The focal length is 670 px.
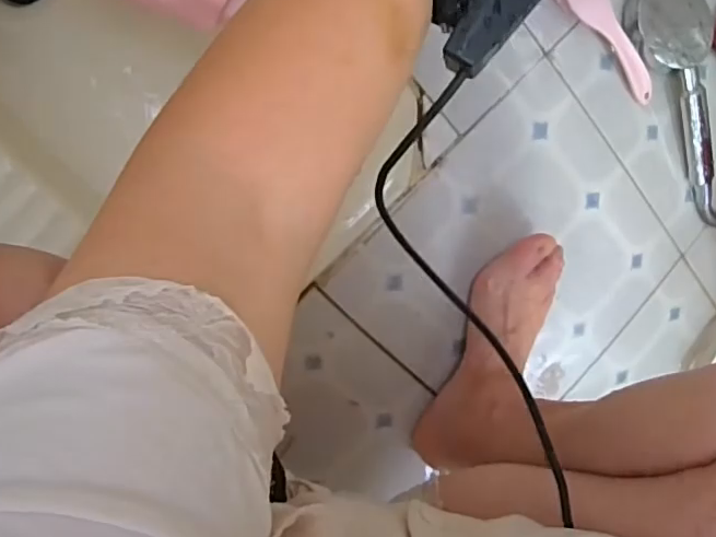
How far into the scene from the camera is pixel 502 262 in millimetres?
593

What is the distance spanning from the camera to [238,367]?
0.20m

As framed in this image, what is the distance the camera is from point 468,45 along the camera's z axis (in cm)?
29.1

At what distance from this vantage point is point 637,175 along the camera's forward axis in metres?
0.66

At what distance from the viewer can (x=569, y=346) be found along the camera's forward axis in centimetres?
69.3

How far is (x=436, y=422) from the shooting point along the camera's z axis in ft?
2.02

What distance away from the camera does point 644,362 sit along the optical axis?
74.4cm

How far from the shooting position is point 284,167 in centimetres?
24.6
